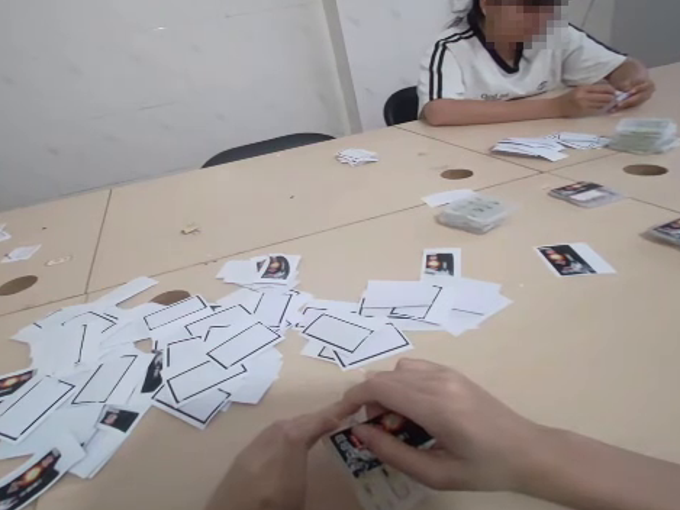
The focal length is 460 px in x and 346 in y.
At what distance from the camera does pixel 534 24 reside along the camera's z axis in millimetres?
982

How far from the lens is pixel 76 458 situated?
0.37 metres

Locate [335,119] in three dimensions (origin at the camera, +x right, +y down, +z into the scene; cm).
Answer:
(-2.5, -88.7, 214.5)

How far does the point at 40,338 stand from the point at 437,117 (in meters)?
0.96

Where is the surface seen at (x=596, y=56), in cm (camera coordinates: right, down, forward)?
(67.9, -69.5, 116.0)

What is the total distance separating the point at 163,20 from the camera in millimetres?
1615

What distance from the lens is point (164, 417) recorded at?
0.40 meters

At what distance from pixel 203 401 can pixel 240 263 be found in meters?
0.24

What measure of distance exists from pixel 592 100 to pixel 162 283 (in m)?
0.96

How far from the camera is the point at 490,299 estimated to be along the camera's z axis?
0.48 metres

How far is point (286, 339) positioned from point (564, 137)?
0.73 meters

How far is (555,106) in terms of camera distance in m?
0.98

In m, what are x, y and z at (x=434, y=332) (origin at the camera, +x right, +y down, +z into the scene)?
(0.084, 0.089, 0.448)

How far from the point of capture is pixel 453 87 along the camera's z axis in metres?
1.07

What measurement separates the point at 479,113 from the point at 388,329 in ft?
2.69

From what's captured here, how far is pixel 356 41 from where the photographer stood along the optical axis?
73.91 inches

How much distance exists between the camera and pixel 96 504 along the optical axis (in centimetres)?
34.4
